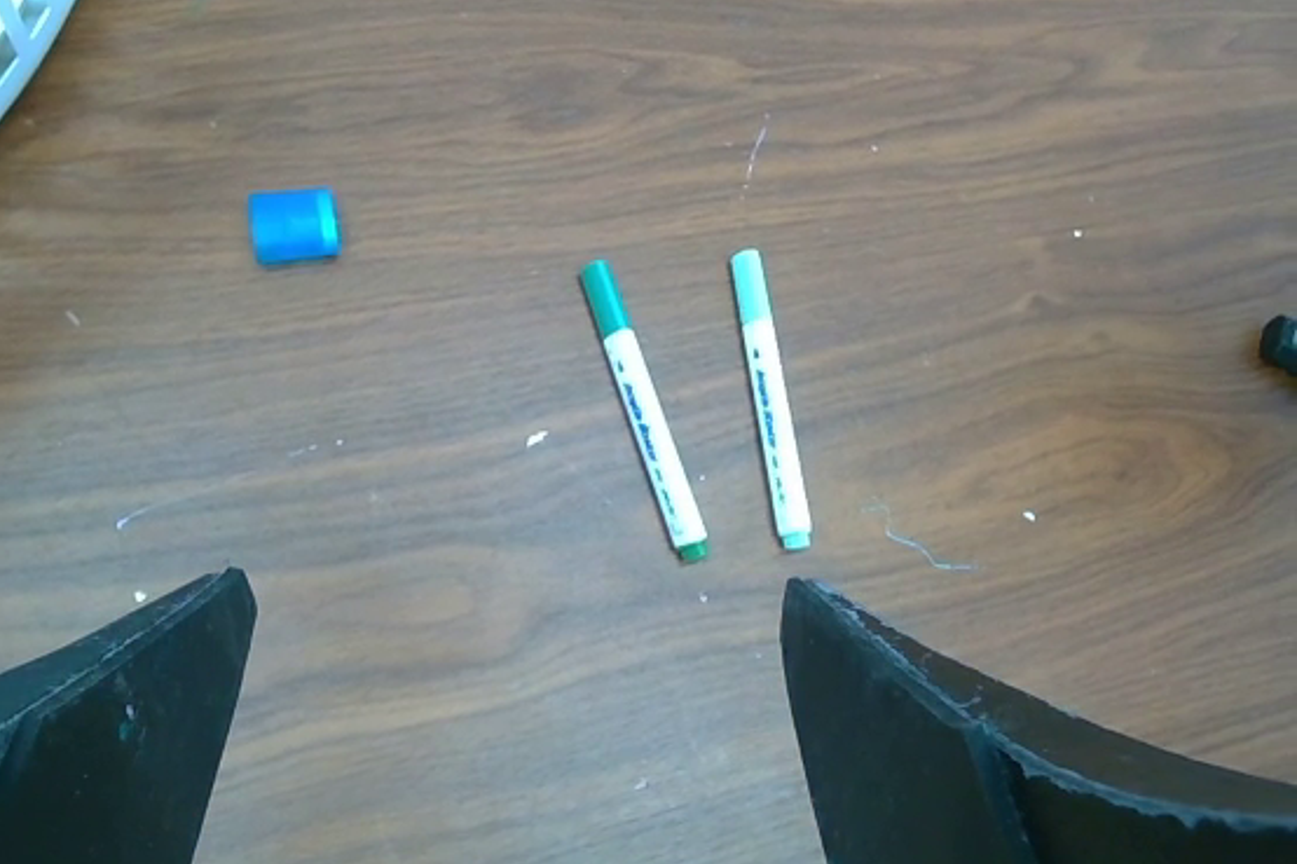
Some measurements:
### Measuring each object's horizontal distance from the right edge of the image, which is farther, the blue cap at pixel (296, 221) or the small green cap at pixel (598, 277)?
the blue cap

### If the blue cap at pixel (296, 221) and the small green cap at pixel (598, 277) swapped places, which way would the small green cap at pixel (598, 277) have to move across the image, right or left?
left

